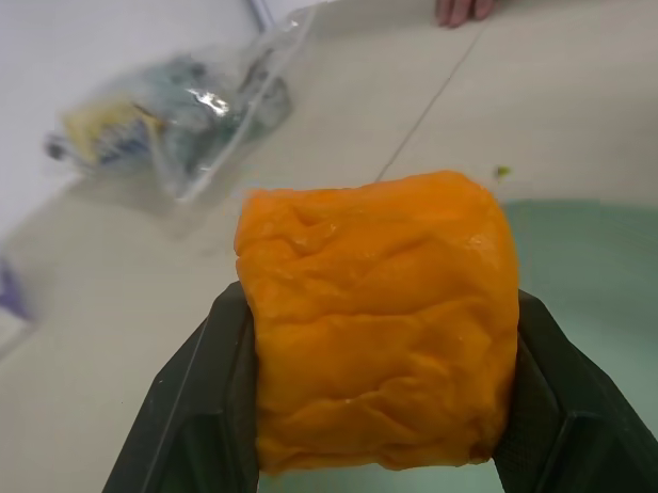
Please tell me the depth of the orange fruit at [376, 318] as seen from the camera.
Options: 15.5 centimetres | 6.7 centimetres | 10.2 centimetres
6.7 centimetres
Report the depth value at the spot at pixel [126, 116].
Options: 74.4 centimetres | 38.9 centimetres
38.9 centimetres
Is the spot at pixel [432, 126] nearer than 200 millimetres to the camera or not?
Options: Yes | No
No
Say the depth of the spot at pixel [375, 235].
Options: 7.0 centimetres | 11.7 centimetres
7.0 centimetres
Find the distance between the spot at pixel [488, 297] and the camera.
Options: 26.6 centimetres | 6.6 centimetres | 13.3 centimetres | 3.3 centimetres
6.6 centimetres
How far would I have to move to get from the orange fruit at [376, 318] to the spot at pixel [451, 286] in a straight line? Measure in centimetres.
1.3 centimetres
